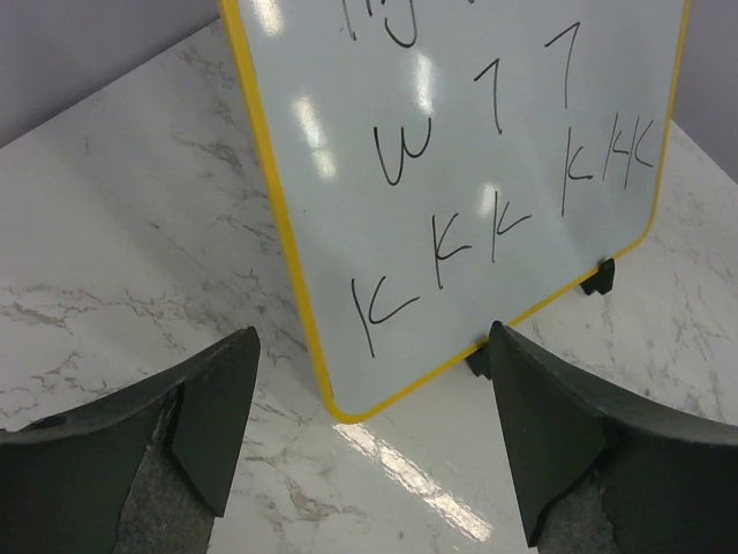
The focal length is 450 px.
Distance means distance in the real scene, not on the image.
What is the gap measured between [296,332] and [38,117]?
20.6cm

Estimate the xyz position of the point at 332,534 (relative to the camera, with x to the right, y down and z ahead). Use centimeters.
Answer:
(-2.5, 15.1, 26.5)

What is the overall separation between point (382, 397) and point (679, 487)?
224 mm

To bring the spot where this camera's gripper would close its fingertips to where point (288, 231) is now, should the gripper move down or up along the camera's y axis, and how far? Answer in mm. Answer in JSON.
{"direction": "up", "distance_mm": 39}

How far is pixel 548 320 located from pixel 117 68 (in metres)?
0.373

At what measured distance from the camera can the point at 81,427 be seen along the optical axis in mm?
69

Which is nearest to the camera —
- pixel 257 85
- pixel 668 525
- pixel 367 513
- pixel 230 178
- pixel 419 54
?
pixel 668 525

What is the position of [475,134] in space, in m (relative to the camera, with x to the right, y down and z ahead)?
(0.055, -0.079, 0.248)

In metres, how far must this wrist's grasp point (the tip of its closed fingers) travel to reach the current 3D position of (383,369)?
0.121

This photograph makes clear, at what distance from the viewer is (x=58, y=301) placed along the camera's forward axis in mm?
248

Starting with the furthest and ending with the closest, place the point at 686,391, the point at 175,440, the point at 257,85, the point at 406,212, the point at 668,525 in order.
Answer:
the point at 686,391 > the point at 406,212 > the point at 257,85 > the point at 175,440 > the point at 668,525

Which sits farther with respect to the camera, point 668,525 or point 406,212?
point 406,212

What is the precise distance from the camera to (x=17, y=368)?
232mm

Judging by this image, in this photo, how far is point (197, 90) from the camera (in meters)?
0.319

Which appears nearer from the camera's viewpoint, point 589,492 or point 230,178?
point 589,492

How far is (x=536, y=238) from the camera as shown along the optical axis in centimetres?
31.3

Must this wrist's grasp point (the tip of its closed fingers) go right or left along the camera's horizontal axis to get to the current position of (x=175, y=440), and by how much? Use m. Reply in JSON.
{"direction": "left", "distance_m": 0.038}

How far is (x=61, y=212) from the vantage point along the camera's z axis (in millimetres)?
262

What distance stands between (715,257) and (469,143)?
41.6 cm

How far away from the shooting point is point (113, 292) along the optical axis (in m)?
0.260

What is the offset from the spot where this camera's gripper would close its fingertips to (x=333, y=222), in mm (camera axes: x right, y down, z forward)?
(-18, -45, 64)

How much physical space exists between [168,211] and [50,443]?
0.256 m

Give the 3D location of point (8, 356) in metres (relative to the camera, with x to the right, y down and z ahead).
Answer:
(-0.191, 0.040, 0.233)

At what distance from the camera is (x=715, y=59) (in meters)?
0.547

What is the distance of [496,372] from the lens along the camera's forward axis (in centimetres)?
13.9

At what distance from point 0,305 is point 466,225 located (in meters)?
0.259

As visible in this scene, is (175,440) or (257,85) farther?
(257,85)
